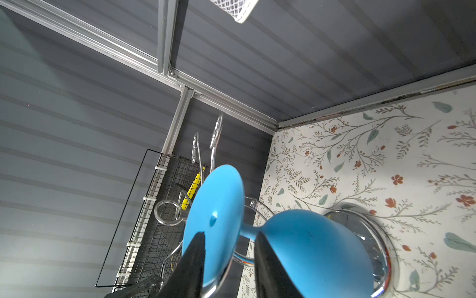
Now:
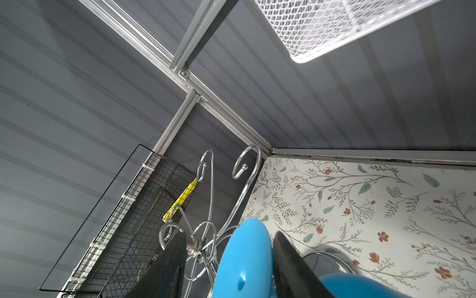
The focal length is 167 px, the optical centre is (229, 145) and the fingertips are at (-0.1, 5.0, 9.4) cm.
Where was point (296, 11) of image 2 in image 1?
out of view
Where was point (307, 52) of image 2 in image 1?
[242, 8]
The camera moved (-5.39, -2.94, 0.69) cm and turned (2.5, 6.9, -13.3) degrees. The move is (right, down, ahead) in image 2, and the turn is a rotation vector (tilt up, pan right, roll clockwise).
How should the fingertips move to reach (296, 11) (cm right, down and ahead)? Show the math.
In image 1: out of view, so can't triangulate
Depth by eye ≈ 13.6 cm
Right of the camera ≈ 5.5 cm
Down from the camera ≈ -10.2 cm
Offset = (right, down, depth) - fingertips = (5.5, -10.2, 13.6) - (-0.1, 5.0, 9.4) = (5.6, -15.2, 4.2) cm
Between the fingers? no
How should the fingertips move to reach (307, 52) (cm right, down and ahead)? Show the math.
In image 1: (242, 8)
Lens distortion: small
With the camera's turn undone = (242, 8) rotated by (-2.5, -6.9, 13.3) degrees = (251, 25)
Disparity in x = 251 - 307 = -56 px
Pixels from centre = 251 - 229 = 22 px
Depth = (focal length * move right - pixels from centre * move ahead) / disparity = (167 * (-5.39) - 22 * 0.69) / (-56) = (-900.13 - 15.18) / (-56) = -915.31 / (-56) = 16.3 cm
Right of the camera ≈ 7.7 cm
Down from the camera ≈ -8.5 cm
Offset = (right, down, depth) - fingertips = (7.7, -8.5, 16.3) - (-0.1, 5.0, 9.4) = (7.8, -13.5, 6.9) cm
Between the fingers? no
